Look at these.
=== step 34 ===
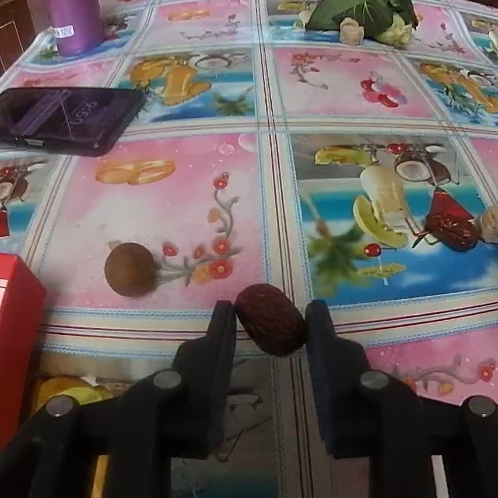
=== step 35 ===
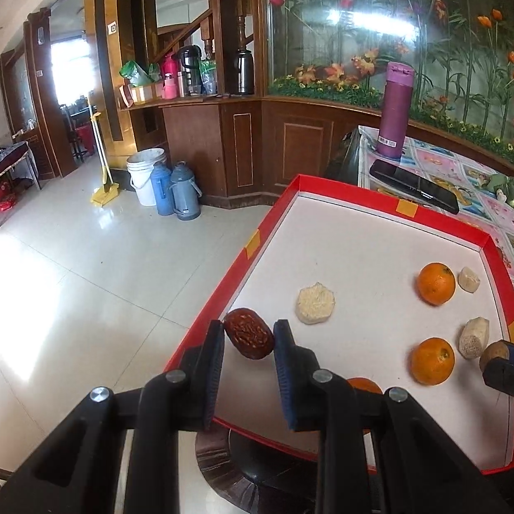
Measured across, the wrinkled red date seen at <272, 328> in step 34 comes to 19 millimetres.
